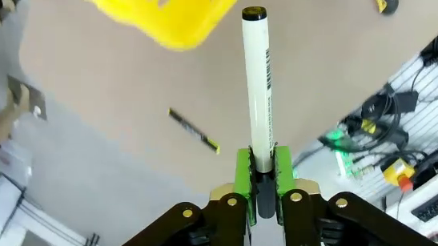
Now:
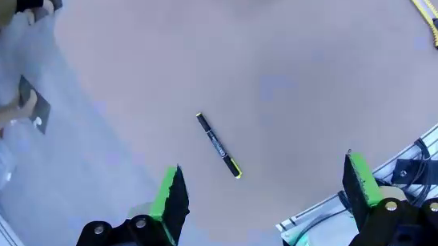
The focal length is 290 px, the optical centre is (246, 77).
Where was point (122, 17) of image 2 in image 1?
[74, 44]
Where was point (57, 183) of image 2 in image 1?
[73, 159]
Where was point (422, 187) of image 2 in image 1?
[392, 116]
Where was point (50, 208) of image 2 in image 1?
[74, 183]
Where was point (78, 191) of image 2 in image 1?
[93, 159]
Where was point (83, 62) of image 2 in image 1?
[57, 88]
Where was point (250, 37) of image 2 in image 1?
hidden
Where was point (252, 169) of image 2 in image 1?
[228, 143]
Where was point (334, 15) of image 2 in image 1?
[267, 2]
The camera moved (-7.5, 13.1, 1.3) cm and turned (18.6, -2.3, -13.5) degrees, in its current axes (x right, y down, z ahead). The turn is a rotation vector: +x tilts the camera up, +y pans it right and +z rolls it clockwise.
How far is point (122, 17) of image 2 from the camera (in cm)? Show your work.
In image 1: (74, 44)
Lens distortion: too large to triangulate
Depth ≈ 47.5 cm
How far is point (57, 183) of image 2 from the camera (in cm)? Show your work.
In image 1: (73, 159)
Lens distortion: too large to triangulate
Depth ≈ 182.1 cm
